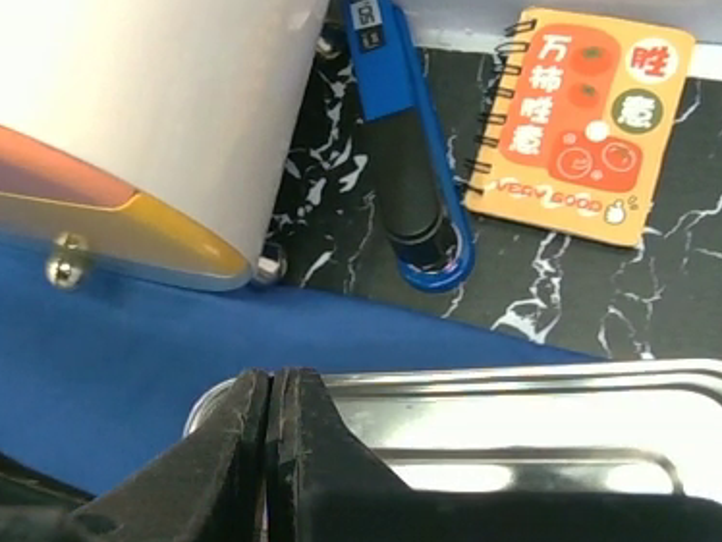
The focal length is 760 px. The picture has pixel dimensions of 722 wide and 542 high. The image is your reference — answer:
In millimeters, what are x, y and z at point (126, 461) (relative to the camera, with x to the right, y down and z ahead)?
(-122, 100, 386)

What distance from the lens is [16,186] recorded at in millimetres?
224

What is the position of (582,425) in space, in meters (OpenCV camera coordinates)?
(0.095, 0.067, 0.331)

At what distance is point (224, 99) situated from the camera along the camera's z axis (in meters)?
0.25

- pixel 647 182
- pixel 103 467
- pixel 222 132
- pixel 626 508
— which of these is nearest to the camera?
pixel 626 508

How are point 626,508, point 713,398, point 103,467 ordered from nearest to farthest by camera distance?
point 626,508
point 713,398
point 103,467

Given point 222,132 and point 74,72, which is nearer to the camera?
point 74,72

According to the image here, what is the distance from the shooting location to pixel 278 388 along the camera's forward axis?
0.416 ft

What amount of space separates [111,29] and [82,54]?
12 millimetres

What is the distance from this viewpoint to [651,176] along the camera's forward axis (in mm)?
344

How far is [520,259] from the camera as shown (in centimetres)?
36.1

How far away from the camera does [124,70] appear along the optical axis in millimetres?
210

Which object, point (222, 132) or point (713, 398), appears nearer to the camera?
point (222, 132)

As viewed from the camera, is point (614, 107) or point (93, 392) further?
point (93, 392)

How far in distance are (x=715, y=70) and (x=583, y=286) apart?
0.12 metres

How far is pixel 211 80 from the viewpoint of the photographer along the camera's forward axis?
0.24 meters

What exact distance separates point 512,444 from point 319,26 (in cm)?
20.0

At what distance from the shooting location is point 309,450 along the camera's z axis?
0.10 meters

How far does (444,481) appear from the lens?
341 mm

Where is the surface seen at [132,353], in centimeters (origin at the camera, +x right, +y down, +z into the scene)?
(-12.2, 4.4, 39.7)

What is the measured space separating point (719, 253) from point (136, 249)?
0.25 meters

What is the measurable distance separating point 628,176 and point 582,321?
6.7 cm
